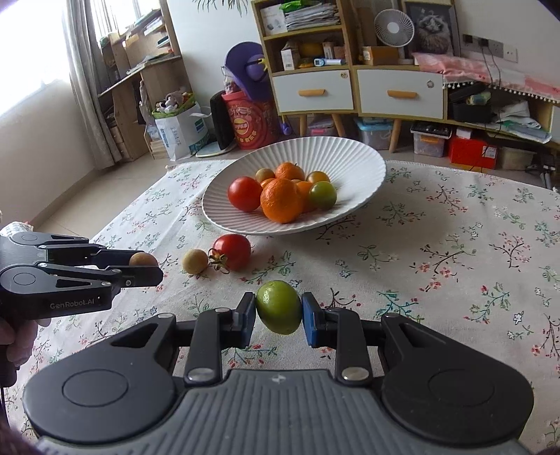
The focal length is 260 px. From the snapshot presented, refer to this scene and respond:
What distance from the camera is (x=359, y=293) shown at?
199 millimetres

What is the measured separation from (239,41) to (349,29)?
68.8cm

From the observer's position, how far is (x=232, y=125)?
1.358m

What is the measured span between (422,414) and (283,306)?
0.307ft

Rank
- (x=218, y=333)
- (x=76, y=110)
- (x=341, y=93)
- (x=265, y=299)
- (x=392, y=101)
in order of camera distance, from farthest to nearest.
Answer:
(x=76, y=110)
(x=341, y=93)
(x=392, y=101)
(x=265, y=299)
(x=218, y=333)

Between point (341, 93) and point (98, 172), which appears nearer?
point (341, 93)

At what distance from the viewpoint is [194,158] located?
1515mm

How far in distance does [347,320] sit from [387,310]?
4.44 inches

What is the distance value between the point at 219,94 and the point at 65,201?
5.412 feet

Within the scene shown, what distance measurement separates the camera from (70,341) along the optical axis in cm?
21.0

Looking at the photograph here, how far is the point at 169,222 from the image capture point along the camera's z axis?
1.146ft

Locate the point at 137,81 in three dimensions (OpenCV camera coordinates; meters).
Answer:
(-1.121, -1.251, 1.586)

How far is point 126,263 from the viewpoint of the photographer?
0.213m

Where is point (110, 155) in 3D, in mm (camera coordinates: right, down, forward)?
(-1459, -714, 1845)

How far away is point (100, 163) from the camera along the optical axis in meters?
1.860

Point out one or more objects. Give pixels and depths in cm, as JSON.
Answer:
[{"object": "brown fruit", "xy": [142, 259], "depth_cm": 20.9}, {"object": "red tomato", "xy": [233, 251], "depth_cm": 23.2}, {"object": "pale yellow fruit", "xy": [195, 261], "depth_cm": 24.9}, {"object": "green fruit", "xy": [279, 307], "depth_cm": 12.7}, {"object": "white ribbed bowl", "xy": [357, 165], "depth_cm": 28.9}]

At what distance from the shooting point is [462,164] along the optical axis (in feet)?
2.923

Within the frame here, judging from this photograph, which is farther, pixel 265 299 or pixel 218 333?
pixel 265 299
